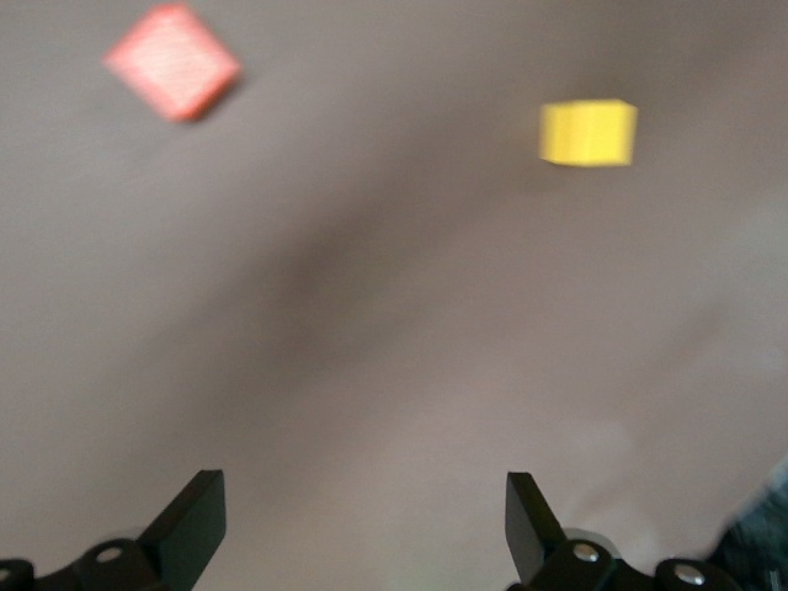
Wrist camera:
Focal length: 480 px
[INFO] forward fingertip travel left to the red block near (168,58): 15 centimetres
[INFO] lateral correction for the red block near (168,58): left
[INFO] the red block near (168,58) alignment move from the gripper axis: left 13 centimetres / up 20 centimetres
